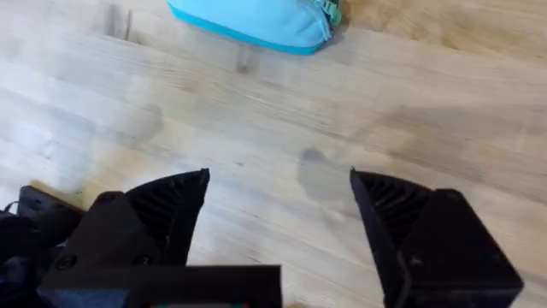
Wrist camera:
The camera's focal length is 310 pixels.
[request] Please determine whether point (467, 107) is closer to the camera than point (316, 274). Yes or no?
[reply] yes
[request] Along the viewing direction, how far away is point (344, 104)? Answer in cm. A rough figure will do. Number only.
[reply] 39
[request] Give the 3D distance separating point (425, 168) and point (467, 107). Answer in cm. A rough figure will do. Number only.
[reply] 8
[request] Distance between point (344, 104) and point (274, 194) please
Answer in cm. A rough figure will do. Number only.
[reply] 15
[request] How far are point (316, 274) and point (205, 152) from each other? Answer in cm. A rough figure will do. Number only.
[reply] 23
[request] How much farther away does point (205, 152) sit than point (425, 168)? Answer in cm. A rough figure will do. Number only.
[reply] 8
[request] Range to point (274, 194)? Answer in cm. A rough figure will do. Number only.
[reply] 43
